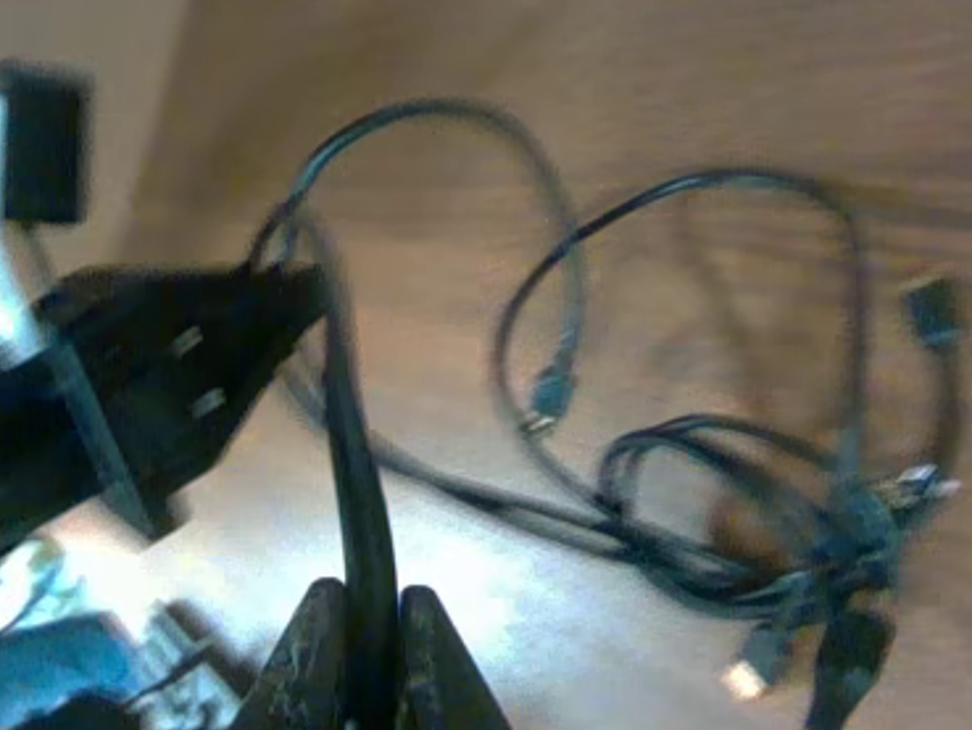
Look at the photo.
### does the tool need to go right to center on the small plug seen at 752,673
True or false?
true

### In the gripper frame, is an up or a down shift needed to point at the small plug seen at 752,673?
down

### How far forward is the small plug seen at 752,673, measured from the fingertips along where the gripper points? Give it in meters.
0.165 meters

